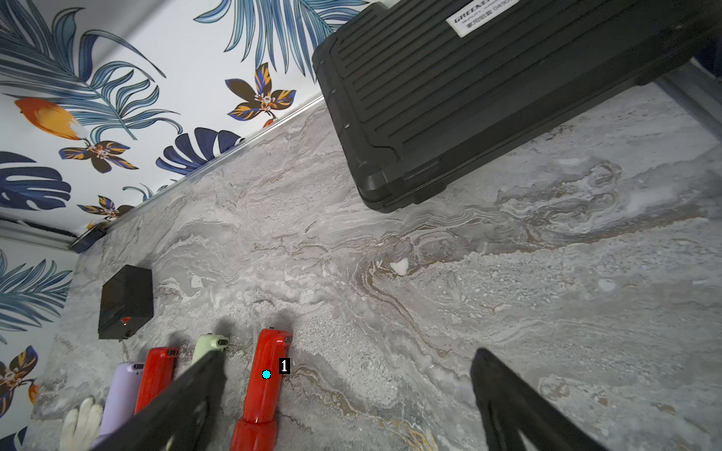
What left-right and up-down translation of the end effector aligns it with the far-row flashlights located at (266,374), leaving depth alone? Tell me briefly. It needs 9.8 cm left and 18.9 cm down.
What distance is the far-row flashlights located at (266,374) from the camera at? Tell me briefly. Approximately 29.0 cm.
